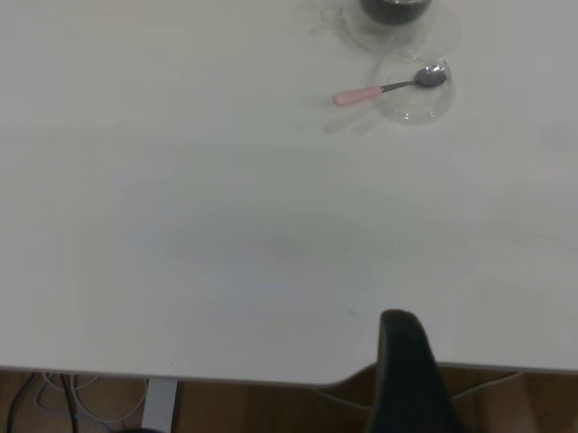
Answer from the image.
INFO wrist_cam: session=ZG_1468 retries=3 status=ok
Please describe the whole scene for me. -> The view looks down on a mostly empty white table. Near the top are a clear round dish with a pink-handled spoon resting on it and part of a vessel with something dark in it. Below the table's edge there are cables on a brown floor, and a dark shape sticks up into the view.
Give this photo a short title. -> Spoon on a clear saucer
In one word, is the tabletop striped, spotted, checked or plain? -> Plain
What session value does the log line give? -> ZG_1468
Let me know whether the point at (158, 405) is farther from the camera than 64 centimetres. True or false? -> true
